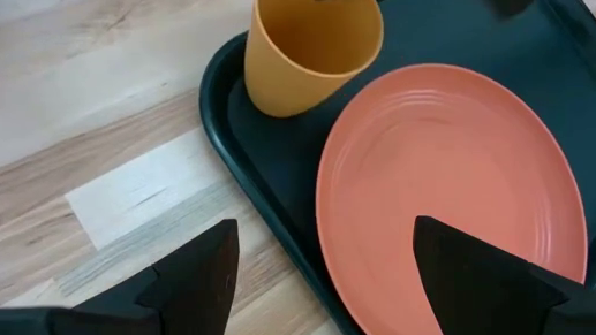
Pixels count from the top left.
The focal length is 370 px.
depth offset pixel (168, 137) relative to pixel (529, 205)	-71 mm.
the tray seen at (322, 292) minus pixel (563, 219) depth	-73 mm.
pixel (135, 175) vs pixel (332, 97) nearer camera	Pixel (135, 175).
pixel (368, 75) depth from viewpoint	347 mm.
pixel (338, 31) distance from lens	266 mm.
